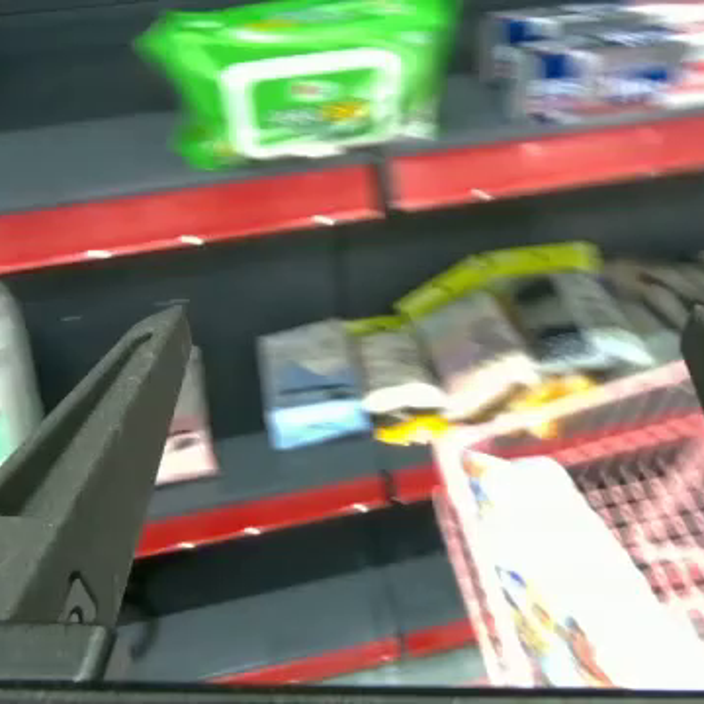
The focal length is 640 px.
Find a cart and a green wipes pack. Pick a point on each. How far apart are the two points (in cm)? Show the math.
Cart: pixel (660, 487), depth: about 74.2 cm
Green wipes pack: pixel (298, 73), depth: about 43.8 cm
Gap across the image: about 51.9 cm
Depth gap = 74.2 - 43.8 = 30.4 cm
Distance = sqrt(gap across the image^2 + depth gap^2) = sqrt(51.9^2 + 30.4^2) = 60.1 cm
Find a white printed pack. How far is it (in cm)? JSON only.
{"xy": [544, 575], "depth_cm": 47.8}
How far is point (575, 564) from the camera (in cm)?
48.2
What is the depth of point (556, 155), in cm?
52.6
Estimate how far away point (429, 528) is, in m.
1.162
